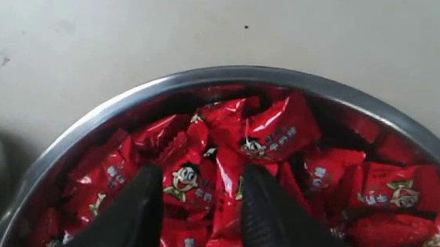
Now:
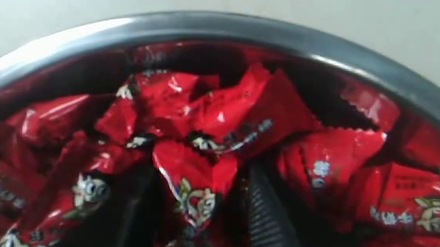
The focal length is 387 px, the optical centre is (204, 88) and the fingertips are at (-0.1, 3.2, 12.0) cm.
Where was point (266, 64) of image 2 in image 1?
[287, 94]
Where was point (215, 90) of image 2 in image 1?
[256, 111]
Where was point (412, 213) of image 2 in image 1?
[385, 194]
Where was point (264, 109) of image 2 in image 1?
[290, 119]
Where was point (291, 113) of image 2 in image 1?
[308, 124]
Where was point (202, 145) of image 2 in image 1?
[250, 147]
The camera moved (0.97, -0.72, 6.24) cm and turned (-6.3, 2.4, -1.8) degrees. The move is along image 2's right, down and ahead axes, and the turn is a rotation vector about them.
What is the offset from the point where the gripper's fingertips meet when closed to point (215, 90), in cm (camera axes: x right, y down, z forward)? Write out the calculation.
Same point in image 1: (256, 111)
Lens distortion: small, but there's too little parallax to triangulate reliably
Depth ≈ 10.8 cm
Right of the camera = (x − centre x) × depth / focal length = (215 − 204) × 10.8 / 387 = 0.3 cm
Down from the camera = (y − centre y) × depth / focal length = (90 − 88) × 10.8 / 387 = 0.1 cm
From the fingertips = (right, down, depth) − fingertips = (0.3, 0.1, 10.8) − (-0.1, 3.2, 12.0) = (0.4, -3.1, -1.2) cm
Would closing now pinch that exact spot? no
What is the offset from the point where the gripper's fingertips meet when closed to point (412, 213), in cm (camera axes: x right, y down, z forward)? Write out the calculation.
Same point in image 1: (385, 194)
Lens distortion: small
With the camera's turn undone = (385, 194) rotated by (6.3, -2.4, 1.8) degrees = (359, 153)
Disparity in y = 153 − 213 = -60 px
Pixels from centre = 153 − 88 = 65 px
Depth = (focal length × move down − pixels from centre × move ahead) / disparity = (387 × (-0.72) − 65 × 6.24) / (-60) = (-278.64 − 405.6) / (-60) = -684.24 / (-60) = 11.4 cm
Right of the camera ≈ 6.0 cm
Down from the camera ≈ 3.6 cm
From the fingertips = (right, down, depth) − fingertips = (6.0, 3.6, 11.4) − (-0.1, 3.2, 12.0) = (6.1, 0.4, -0.6) cm
Would closing now pinch that exact spot? no
